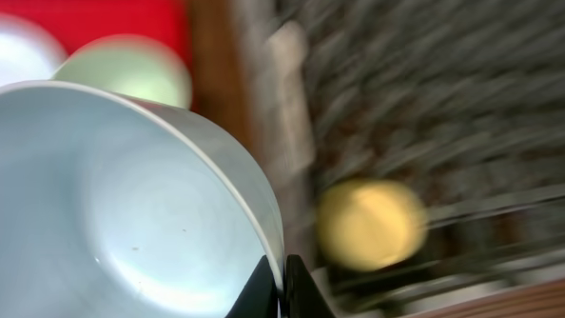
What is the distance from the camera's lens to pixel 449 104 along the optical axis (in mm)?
333

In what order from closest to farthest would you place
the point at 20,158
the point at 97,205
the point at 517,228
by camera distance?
the point at 20,158 → the point at 97,205 → the point at 517,228

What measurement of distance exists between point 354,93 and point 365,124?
1.43 inches

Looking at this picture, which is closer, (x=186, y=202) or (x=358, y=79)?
(x=186, y=202)

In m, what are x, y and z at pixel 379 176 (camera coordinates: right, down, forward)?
(0.100, 0.018, 0.317)

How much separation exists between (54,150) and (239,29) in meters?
0.288

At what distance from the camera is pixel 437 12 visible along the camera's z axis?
0.352m

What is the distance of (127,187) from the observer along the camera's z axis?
0.441 ft

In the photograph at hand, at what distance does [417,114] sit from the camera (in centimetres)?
33.1

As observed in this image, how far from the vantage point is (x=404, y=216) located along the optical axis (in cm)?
20.9

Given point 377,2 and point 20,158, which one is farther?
point 377,2

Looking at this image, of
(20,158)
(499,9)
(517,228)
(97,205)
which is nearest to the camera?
(20,158)

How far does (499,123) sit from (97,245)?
38.3cm

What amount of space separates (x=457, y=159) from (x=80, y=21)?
438 millimetres

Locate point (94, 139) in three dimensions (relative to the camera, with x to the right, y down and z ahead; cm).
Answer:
(-7.5, -0.8, 12.1)

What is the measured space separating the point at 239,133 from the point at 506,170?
286 mm

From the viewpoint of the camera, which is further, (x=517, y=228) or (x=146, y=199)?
(x=517, y=228)

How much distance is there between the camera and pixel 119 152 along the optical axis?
0.419 feet

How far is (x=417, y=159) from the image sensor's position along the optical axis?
323 millimetres

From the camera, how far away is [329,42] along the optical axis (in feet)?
1.148

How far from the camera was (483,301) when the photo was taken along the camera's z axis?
1.014 ft

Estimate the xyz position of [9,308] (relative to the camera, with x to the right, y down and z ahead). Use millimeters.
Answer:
(-101, 55, 112)

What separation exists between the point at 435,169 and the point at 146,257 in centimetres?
28.8
